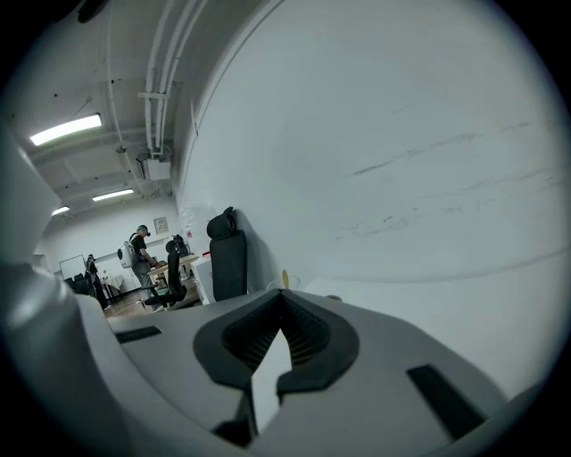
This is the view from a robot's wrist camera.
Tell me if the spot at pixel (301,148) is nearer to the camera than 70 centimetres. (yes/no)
yes

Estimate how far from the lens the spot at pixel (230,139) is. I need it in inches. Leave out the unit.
28.0

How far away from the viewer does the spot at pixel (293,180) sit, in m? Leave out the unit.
0.472

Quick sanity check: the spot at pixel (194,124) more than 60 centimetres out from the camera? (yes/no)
yes

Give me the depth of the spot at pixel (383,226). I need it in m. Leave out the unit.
0.302

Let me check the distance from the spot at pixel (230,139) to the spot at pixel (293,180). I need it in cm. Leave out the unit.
55.6

